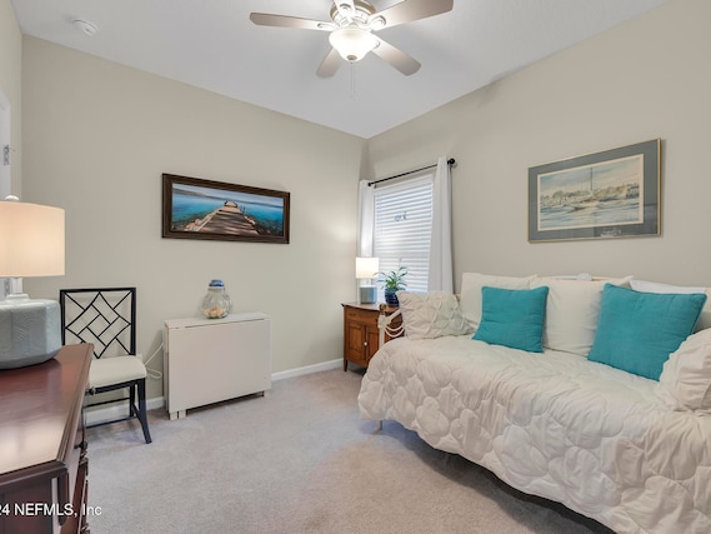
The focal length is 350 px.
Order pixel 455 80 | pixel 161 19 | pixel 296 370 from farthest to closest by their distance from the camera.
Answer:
1. pixel 296 370
2. pixel 455 80
3. pixel 161 19

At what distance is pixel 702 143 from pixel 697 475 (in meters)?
1.80

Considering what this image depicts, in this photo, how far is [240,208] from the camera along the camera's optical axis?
130 inches

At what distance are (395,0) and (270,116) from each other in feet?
6.03

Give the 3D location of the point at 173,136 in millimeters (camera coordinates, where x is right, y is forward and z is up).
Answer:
(-1535, 2972, 1094)

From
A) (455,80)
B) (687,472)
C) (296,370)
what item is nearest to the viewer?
(687,472)

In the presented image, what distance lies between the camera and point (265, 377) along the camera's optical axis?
3111 mm

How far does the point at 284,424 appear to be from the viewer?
259 cm

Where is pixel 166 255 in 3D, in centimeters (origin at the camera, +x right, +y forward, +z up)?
(-158, 296, 9)

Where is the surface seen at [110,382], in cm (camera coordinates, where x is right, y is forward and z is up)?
(-155, 224, -73)

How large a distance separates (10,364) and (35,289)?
5.74ft

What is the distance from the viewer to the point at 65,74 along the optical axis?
8.31 ft

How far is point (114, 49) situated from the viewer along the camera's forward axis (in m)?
2.55

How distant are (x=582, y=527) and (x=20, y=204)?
2.54 meters

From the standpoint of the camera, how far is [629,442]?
128cm

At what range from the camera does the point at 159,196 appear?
9.58ft

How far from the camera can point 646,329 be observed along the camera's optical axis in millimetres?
1674

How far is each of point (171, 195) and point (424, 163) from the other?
2368 mm

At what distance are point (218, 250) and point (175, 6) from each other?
5.92ft

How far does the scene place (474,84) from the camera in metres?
2.95

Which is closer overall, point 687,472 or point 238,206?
point 687,472

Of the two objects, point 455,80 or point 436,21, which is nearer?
point 436,21

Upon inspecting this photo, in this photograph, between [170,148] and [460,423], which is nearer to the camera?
[460,423]
